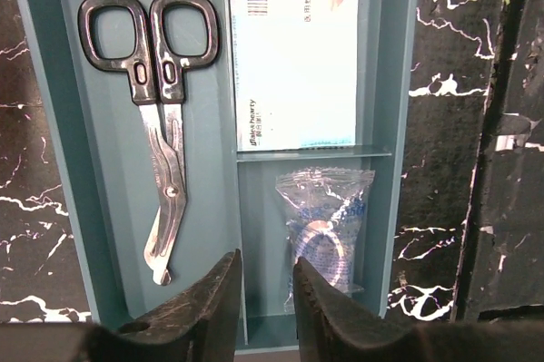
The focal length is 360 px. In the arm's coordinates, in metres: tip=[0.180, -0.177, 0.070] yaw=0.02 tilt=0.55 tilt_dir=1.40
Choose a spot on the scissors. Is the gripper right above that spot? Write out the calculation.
Scissors: at (154, 68)
Going straight down, the gripper lands at: (256, 223)
Gap right in the image ~ -0.047 m
Gap up in the image ~ 0.079 m
Image right, in the arm's axes = (cos(yaw), sin(yaw)) = (cos(0.02), sin(0.02)) = (1.000, 0.020)
Image up, in the arm's axes = (-sin(yaw), cos(yaw)) = (-0.020, 1.000)
Move = gap right * image right + gap up * image up = -0.047 * (1.000, 0.020) + 0.079 * (-0.020, 1.000) = (-0.049, 0.078) m
Target = tip + move = (0.180, -0.177) + (-0.049, 0.078) = (0.131, -0.099) m
Distance to move = sqrt((-0.049)**2 + 0.078**2) = 0.092 m
Lined up (within 0.02 m)? 0.092 >= 0.02, so no
